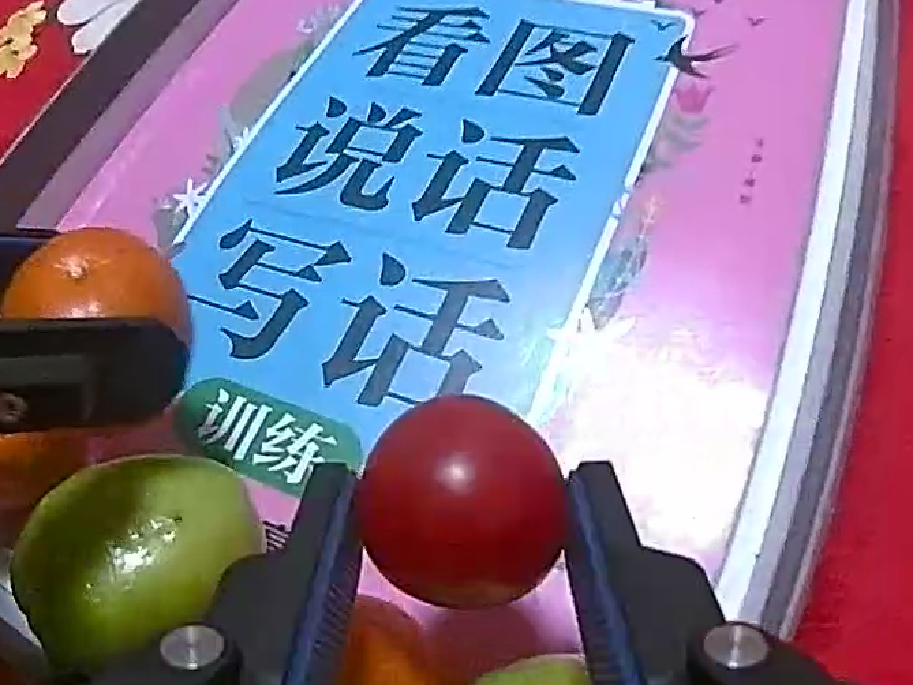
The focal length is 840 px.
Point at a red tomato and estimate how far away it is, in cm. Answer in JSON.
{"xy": [457, 497], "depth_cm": 11.0}
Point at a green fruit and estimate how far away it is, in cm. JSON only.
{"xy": [123, 553], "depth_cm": 13.8}
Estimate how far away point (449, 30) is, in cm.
26.5
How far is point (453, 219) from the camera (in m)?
0.217
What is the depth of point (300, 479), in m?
0.181
